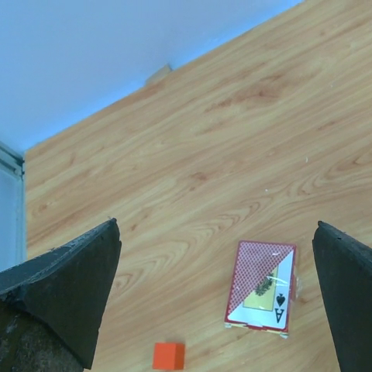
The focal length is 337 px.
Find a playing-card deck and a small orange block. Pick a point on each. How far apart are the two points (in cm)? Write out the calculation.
Playing-card deck: pixel (262, 286), depth ~ 34.6 cm
Small orange block: pixel (170, 356), depth ~ 33.9 cm
Offset across the image ~ 11.7 cm
Depth offset = 34.6 - 33.9 = 0.7 cm
Straight-line distance = sqrt(offset across the image**2 + depth offset**2) = sqrt(11.7**2 + 0.7**2) = 11.7 cm
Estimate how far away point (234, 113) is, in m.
0.504
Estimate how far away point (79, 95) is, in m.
0.597
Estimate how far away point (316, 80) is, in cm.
48.3
